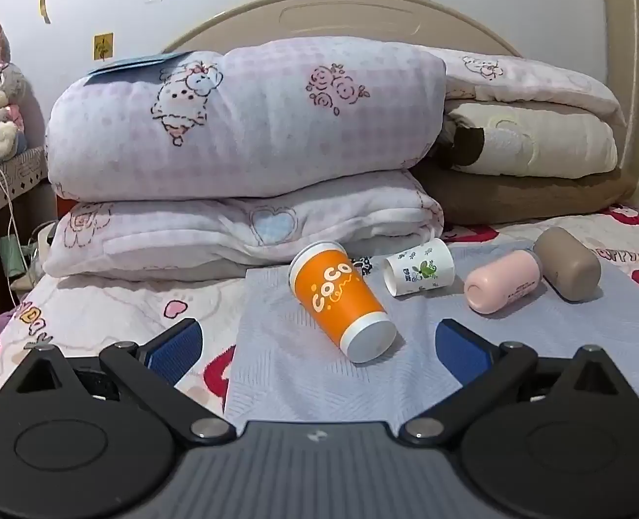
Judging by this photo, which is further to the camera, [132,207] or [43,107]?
[43,107]

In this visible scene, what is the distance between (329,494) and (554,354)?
1.347 ft

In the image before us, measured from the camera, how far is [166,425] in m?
0.063

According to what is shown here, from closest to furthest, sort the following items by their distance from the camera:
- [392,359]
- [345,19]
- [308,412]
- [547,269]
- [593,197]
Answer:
[308,412] < [392,359] < [547,269] < [593,197] < [345,19]

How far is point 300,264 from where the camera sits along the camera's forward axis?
43.0cm

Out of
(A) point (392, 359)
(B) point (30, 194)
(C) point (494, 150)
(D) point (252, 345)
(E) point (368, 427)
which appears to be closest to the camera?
(E) point (368, 427)

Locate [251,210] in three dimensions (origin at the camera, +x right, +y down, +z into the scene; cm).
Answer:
(-10.2, -7.3, 54.2)

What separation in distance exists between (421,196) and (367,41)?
0.265m

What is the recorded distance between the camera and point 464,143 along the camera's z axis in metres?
0.626

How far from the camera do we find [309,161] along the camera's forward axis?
0.492 metres

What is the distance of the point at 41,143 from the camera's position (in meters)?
0.989

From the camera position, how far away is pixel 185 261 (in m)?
0.510

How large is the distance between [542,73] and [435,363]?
68.2 cm

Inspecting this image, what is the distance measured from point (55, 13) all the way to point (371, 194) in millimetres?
1242

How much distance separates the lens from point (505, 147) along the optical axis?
0.613 metres

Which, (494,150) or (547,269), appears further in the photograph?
(494,150)

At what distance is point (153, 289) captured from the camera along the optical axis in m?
0.518

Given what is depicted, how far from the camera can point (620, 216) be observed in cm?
69.2

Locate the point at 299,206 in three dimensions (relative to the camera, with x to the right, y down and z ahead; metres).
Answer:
(-0.029, -0.077, 0.534)

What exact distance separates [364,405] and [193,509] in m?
0.303

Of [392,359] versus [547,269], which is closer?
[392,359]

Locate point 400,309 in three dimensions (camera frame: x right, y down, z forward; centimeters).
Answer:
(10.2, 6.4, 45.1)

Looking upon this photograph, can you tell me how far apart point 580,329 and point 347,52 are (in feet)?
1.652
